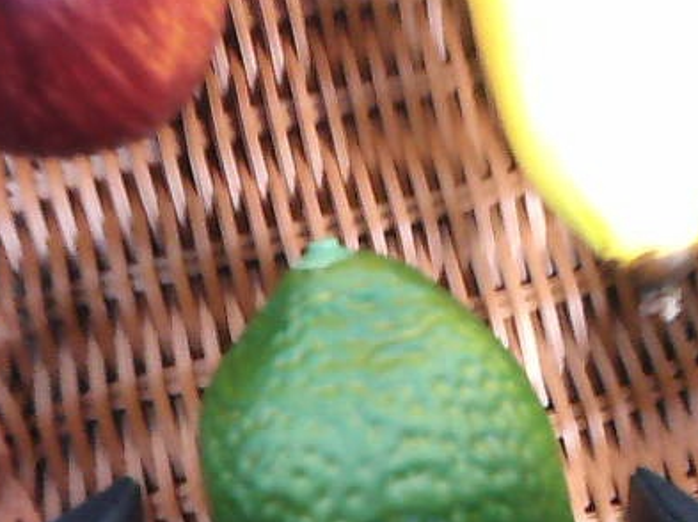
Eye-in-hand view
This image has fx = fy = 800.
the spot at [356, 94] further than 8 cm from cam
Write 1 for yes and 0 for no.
1
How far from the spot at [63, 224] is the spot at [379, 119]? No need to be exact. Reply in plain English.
About 6 cm.
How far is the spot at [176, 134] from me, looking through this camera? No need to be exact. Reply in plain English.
Its depth is about 16 cm.
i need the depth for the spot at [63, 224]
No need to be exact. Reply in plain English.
I'd say 16 cm.
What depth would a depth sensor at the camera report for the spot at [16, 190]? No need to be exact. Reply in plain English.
The camera is 16 cm from the spot at [16, 190].
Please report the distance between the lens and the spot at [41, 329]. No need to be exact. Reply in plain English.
Close to 16 cm.
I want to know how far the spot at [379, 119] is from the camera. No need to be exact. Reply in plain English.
Estimated at 16 cm.
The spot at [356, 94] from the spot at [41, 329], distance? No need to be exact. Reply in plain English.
They're about 8 cm apart.
